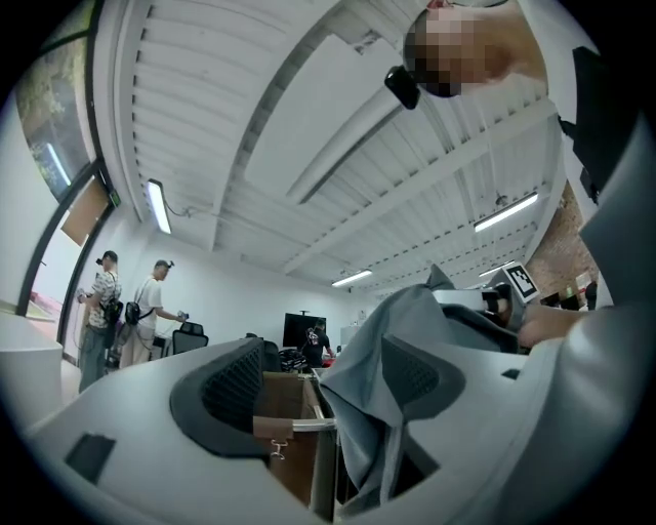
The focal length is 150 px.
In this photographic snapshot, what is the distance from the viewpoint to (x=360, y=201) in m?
2.122

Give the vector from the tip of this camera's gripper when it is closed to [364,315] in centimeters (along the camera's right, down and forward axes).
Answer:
(141.8, 204.1, 551.8)

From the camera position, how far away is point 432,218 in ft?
7.791

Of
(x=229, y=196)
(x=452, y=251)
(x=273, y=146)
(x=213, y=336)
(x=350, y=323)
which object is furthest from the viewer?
(x=350, y=323)

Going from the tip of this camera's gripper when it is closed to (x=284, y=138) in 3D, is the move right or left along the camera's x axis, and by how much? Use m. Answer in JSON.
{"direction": "left", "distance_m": 0.360}

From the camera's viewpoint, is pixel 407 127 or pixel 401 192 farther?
pixel 401 192

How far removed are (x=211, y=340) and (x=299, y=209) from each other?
3.184 m

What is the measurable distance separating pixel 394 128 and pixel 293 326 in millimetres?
3748

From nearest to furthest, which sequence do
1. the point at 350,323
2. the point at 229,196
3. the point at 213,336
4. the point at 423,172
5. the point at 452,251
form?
1. the point at 423,172
2. the point at 229,196
3. the point at 213,336
4. the point at 452,251
5. the point at 350,323

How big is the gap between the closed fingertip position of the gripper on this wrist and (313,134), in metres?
1.426

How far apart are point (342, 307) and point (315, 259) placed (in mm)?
2423

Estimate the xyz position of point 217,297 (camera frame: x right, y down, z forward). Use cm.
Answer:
(-239.8, 82.5, 295.1)

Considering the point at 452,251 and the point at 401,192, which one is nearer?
the point at 401,192

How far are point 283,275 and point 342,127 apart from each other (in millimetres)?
3796

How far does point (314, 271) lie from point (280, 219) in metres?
2.212

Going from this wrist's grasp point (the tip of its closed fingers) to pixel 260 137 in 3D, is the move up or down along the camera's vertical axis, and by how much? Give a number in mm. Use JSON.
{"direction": "up", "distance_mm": 1083}

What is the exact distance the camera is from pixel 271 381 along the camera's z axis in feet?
1.715

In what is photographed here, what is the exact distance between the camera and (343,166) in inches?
64.21

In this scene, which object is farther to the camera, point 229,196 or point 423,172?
point 229,196

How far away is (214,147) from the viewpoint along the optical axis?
4.166ft

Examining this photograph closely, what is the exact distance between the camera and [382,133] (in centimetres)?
125.5

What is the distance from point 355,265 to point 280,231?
7.211ft

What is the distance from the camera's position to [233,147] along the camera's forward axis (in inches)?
46.38

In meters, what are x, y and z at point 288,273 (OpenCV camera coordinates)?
(-1.041, 0.347, 4.116)

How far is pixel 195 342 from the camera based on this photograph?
1.711 meters

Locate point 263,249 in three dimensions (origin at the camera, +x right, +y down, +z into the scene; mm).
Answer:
(-1424, -245, 3355)

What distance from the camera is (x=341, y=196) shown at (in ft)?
6.707
